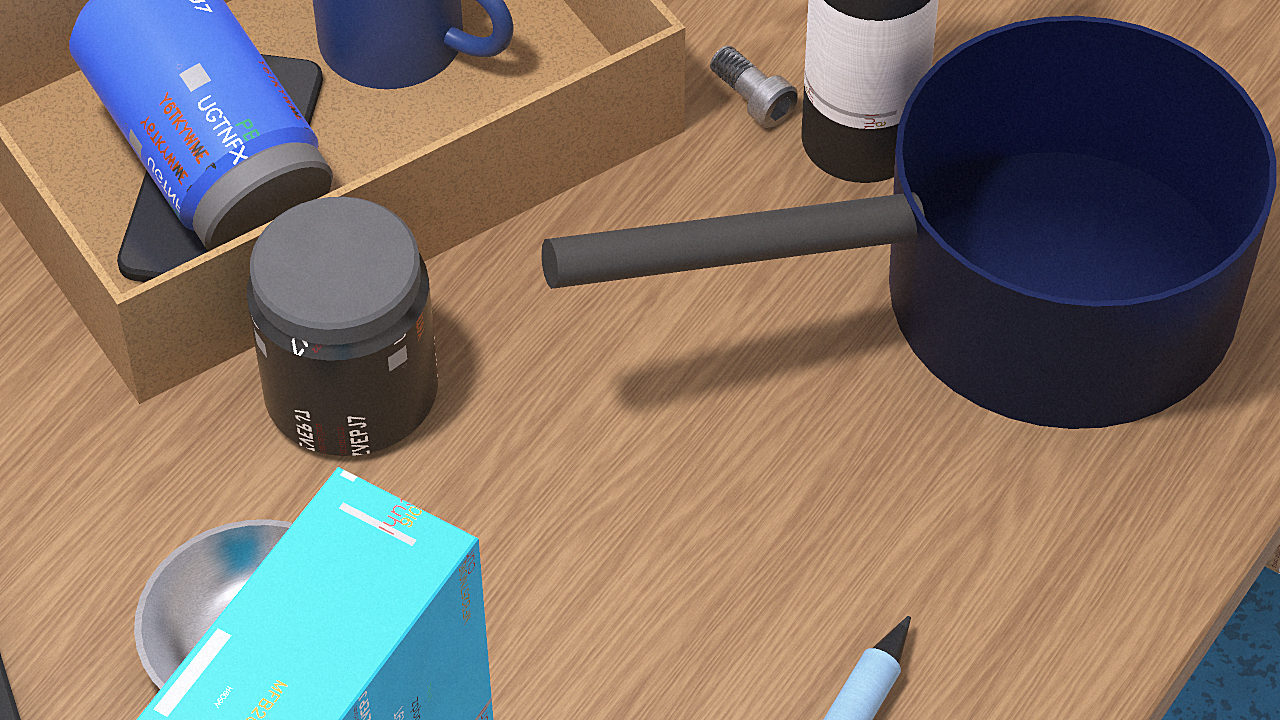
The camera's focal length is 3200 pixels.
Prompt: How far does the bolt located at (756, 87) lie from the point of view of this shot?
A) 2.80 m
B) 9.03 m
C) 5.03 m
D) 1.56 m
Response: D

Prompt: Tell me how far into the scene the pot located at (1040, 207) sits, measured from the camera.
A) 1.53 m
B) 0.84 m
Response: A

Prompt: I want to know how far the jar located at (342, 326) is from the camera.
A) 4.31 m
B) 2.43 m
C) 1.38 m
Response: C

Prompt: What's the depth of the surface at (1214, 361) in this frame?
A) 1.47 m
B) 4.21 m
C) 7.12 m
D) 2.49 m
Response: A

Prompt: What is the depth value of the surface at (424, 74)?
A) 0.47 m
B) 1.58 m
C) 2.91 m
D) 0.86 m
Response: B

